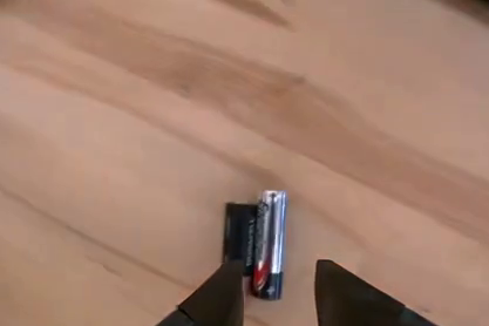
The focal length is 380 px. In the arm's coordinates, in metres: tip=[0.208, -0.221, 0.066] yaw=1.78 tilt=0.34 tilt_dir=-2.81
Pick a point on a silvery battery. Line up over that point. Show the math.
Silvery battery: pixel (269, 245)
Spot straight below the gripper: (270, 254)
Error right in the image ≈ 0.000 m
Error up in the image ≈ 0.004 m
Image right, in the arm's axes = (cos(yaw), sin(yaw)) = (cos(1.78), sin(1.78)) = (-0.208, 0.978)
Image up, in the arm's axes = (-sin(yaw), cos(yaw)) = (-0.978, -0.208)
Move = error right · image right + error up · image up = 0.000 · (-0.208, 0.978) + 0.004 · (-0.978, -0.208) = (-0.004, -0.001) m
Goal = tip + move = (0.208, -0.221) + (-0.004, -0.001) = (0.204, -0.222) m
Distance to move = √((-0.004)² + (-0.001)²) = 0.004 m
Lined up before the move (within 0.02 m)? 0.004 < 0.02, so yes
